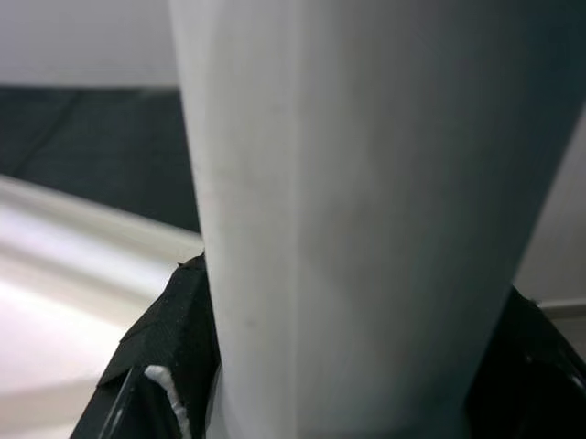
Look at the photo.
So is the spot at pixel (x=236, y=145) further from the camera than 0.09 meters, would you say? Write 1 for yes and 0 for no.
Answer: 0
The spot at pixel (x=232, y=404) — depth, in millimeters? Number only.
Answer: 65
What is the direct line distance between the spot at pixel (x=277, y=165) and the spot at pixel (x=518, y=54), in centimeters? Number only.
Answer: 3.3
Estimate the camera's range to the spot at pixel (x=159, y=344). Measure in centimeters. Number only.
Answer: 6.1
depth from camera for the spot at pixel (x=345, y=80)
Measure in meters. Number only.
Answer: 0.045
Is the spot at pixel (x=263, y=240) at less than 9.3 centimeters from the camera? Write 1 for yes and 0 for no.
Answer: 1
